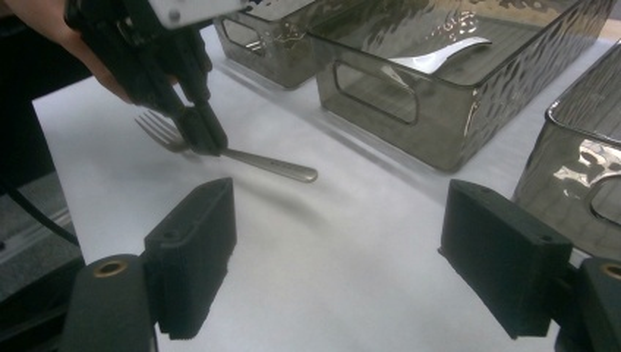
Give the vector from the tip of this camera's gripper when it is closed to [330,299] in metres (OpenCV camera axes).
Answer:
(0.003, 0.067, 0.077)

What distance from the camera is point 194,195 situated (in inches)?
3.39

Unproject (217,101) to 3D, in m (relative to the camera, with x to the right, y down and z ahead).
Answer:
(-0.105, -0.084, 0.360)

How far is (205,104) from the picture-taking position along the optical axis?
9.74 inches

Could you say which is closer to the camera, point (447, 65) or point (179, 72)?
point (179, 72)

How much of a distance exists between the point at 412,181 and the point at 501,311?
16.9 cm

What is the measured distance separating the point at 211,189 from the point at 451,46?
328mm

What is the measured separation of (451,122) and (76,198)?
1.047 feet

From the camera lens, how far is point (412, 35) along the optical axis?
366 mm

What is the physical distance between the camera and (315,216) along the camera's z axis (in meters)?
0.232

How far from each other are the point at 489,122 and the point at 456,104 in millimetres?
54

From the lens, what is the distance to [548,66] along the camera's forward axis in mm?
259

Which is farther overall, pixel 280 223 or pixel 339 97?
pixel 339 97

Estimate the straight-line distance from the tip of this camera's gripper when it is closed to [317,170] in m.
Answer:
0.151

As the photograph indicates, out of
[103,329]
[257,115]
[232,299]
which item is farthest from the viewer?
[257,115]

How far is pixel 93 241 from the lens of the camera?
0.250m

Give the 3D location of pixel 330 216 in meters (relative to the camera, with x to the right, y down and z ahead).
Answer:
(0.015, 0.029, 0.230)

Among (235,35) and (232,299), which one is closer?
(232,299)

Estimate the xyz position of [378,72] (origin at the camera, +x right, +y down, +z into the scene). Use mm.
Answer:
(49, -74, 228)

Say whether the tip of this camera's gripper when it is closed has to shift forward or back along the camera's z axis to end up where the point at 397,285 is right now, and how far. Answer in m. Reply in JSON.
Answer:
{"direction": "forward", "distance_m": 0.076}

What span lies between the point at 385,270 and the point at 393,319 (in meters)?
0.029

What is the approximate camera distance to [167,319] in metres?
0.068

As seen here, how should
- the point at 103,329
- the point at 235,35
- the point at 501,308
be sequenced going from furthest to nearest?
the point at 235,35 > the point at 501,308 > the point at 103,329

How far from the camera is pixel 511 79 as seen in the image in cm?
21.6

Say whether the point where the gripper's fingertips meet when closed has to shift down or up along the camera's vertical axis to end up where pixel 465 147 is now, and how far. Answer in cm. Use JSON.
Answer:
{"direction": "up", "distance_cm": 2.7}

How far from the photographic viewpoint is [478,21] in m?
0.387

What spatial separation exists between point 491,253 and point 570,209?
13.3 centimetres
